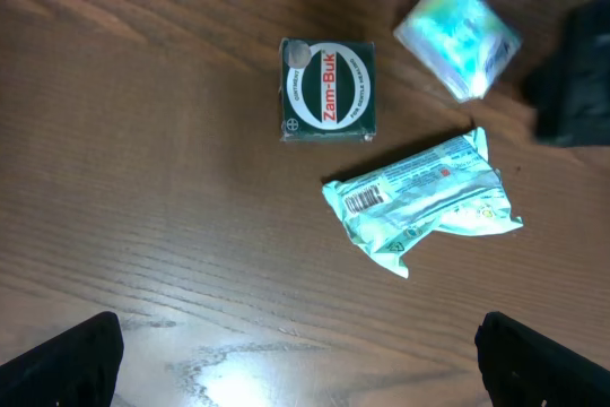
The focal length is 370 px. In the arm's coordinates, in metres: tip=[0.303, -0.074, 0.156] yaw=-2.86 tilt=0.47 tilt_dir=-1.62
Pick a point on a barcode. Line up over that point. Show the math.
Barcode: pixel (366, 198)
Spot straight below the gripper: (257, 249)
Offset right in the picture ≈ 0.070 m
Offset up in the picture ≈ 0.036 m
Picture right, in the arm's axes = (cos(yaw), sin(yaw)) = (cos(-2.86), sin(-2.86)) = (-0.961, -0.278)
Picture up, in the arm's axes = (-sin(yaw), cos(yaw)) = (0.278, -0.961)
Move = offset right × picture right + offset up × picture up = 0.070 × (-0.961, -0.278) + 0.036 × (0.278, -0.961) = (-0.057, -0.054) m
Goal = tip + move = (0.303, -0.074) + (-0.057, -0.054) = (0.246, -0.128) m
Distance to move = √((-0.057)² + (-0.054)²) = 0.079 m
Lined up before moving (within 0.02 m)? 0.079 ≥ 0.02, so no
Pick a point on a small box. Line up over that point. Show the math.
Small box: pixel (329, 67)
Spot straight below the gripper: (257, 249)
Offset right in the picture ≈ 0.043 m
Offset up in the picture ≈ 0.121 m
Picture right, in the arm's axes = (cos(yaw), sin(yaw)) = (cos(-2.86), sin(-2.86)) = (-0.961, -0.278)
Picture up, in the arm's axes = (-sin(yaw), cos(yaw)) = (0.278, -0.961)
Move = offset right × picture right + offset up × picture up = 0.043 × (-0.961, -0.278) + 0.121 × (0.278, -0.961) = (-0.008, -0.128) m
Goal = tip + move = (0.303, -0.074) + (-0.008, -0.128) = (0.295, -0.202) m
Distance to move = √((-0.008)² + (-0.128)²) = 0.128 m
Lined up before moving (within 0.02 m)? 0.128 ≥ 0.02, so no
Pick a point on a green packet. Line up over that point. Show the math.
Green packet: pixel (434, 192)
Spot straight below the gripper: (257, 249)
Offset right in the picture ≈ 0.113 m
Offset up in the picture ≈ 0.040 m
Picture right, in the arm's axes = (cos(yaw), sin(yaw)) = (cos(-2.86), sin(-2.86)) = (-0.961, -0.278)
Picture up, in the arm's axes = (-sin(yaw), cos(yaw)) = (0.278, -0.961)
Move = offset right × picture right + offset up × picture up = 0.113 × (-0.961, -0.278) + 0.040 × (0.278, -0.961) = (-0.097, -0.070) m
Goal = tip + move = (0.303, -0.074) + (-0.097, -0.070) = (0.206, -0.144) m
Distance to move = √((-0.097)² + (-0.070)²) = 0.120 m
Lined up before moving (within 0.02 m)? 0.120 ≥ 0.02, so no
